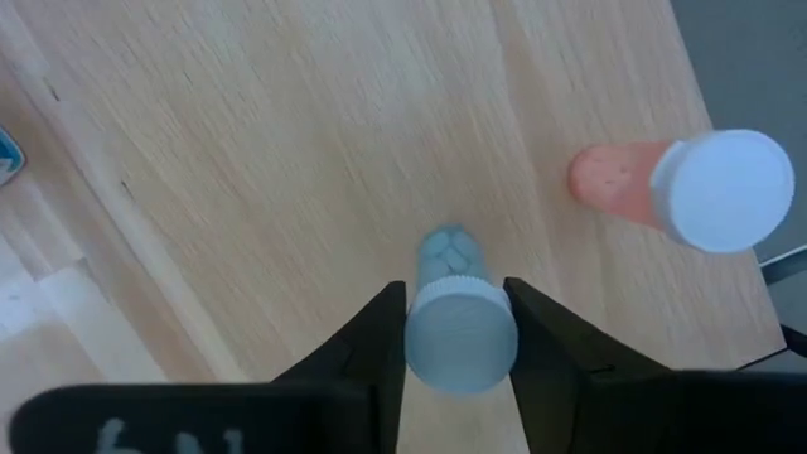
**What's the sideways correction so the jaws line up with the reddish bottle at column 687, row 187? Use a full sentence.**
The arm's lateral step to align the jaws with the reddish bottle at column 687, row 187 is 4.8 cm right.

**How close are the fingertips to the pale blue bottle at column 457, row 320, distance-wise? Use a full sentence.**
The gap from the gripper tips to the pale blue bottle at column 457, row 320 is around 2.2 cm.

